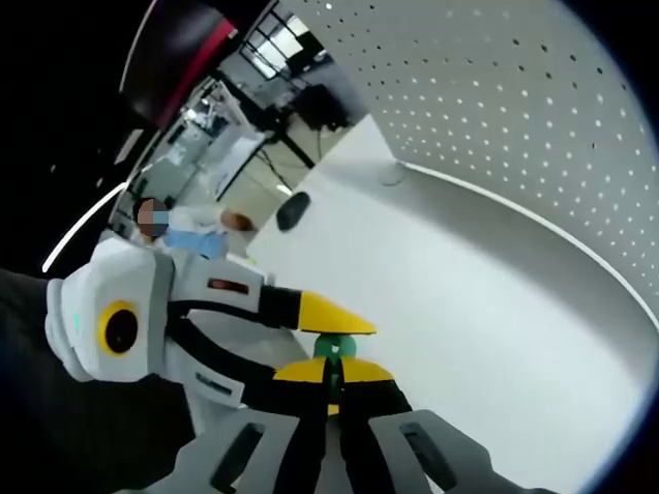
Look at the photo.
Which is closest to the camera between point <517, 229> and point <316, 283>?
point <517, 229>

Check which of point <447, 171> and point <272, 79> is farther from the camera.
point <272, 79>

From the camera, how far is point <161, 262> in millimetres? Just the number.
93

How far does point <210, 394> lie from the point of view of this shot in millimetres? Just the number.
100

